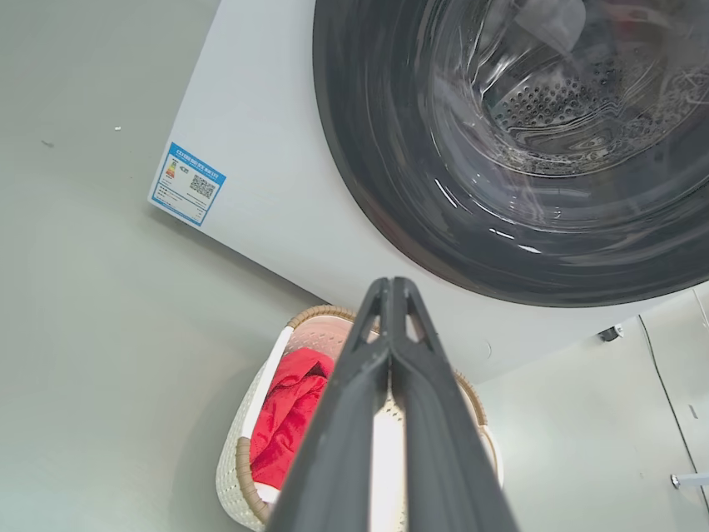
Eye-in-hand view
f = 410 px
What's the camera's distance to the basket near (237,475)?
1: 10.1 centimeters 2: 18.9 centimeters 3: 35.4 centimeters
3
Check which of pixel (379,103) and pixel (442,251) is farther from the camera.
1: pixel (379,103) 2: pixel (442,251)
2
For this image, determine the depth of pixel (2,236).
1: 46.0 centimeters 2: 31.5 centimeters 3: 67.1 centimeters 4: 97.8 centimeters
1
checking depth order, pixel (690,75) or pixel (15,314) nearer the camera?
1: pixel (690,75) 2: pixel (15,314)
1
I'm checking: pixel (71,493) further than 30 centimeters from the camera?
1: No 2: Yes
2
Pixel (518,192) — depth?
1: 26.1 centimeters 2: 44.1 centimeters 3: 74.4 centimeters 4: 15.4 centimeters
2
